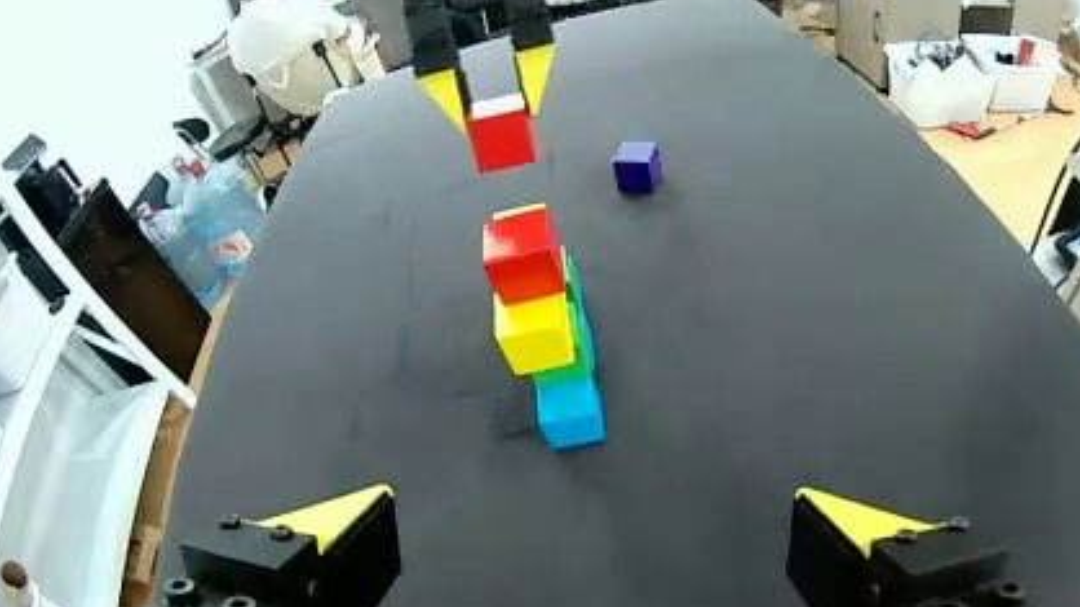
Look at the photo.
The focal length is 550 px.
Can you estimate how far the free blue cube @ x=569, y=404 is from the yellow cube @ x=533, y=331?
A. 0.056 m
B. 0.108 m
A.
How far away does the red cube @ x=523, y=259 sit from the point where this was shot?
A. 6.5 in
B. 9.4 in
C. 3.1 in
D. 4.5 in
B.
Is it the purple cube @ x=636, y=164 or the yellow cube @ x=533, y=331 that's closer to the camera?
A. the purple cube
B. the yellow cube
B.
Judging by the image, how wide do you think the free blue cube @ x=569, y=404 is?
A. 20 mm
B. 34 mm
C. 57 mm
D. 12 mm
B.
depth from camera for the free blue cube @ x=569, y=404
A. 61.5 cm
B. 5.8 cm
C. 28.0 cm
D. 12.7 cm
C.
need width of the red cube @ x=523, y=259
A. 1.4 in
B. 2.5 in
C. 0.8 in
A.
